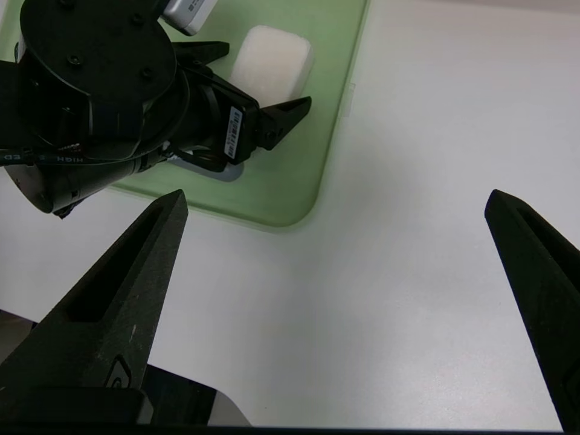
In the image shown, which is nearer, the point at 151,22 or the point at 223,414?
the point at 151,22

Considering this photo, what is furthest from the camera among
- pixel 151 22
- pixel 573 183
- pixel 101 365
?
pixel 573 183

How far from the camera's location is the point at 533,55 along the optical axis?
31.0 cm

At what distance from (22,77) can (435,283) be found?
11.32 inches

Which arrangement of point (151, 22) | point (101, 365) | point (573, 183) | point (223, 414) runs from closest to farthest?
point (101, 365)
point (151, 22)
point (573, 183)
point (223, 414)

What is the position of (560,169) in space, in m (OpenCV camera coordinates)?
(0.209, -0.037, 0.294)

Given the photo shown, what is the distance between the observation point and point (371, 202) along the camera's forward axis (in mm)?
324

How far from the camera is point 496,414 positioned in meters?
0.282

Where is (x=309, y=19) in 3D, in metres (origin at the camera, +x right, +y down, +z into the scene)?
(0.018, -0.181, 0.357)

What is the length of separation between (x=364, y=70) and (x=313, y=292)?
0.197 metres

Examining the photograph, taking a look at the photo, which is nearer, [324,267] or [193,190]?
[324,267]

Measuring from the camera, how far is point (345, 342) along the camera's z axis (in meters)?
0.314

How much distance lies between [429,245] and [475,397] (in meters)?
0.118

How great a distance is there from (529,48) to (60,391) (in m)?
0.378

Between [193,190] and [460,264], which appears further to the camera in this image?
[193,190]

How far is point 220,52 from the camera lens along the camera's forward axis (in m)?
0.363

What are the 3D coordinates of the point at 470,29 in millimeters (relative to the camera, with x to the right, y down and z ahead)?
(152, -159, 325)

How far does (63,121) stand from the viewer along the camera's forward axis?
0.568ft

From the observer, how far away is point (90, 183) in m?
0.222

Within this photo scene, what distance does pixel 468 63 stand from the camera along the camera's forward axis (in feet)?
1.053

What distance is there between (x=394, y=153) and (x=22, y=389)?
30.4 centimetres

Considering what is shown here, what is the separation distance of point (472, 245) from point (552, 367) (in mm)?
240

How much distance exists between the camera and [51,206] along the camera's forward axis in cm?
21.6
